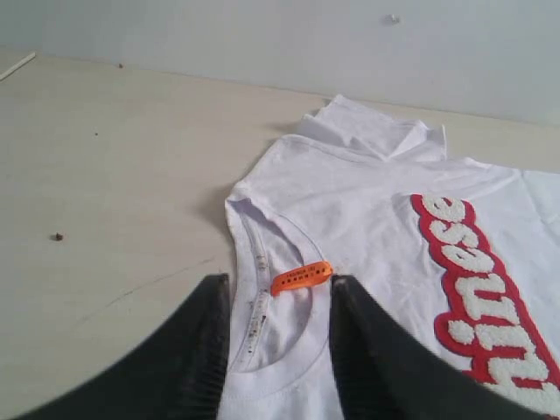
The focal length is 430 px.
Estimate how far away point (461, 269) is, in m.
0.385
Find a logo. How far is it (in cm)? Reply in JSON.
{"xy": [486, 289], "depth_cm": 37.0}
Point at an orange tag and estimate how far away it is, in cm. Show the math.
Position in the image: (302, 277)
Endpoints: (270, 288), (332, 268)
Apparent span = sqrt((332 - 270)^2 + (288 - 268)^2) = 65 px
True span: about 5.1 cm
Depth = focal length * true span / apparent span = 430 * 5.1 / 65 = 33.7 cm
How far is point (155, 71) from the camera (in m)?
0.669
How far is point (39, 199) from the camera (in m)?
0.395
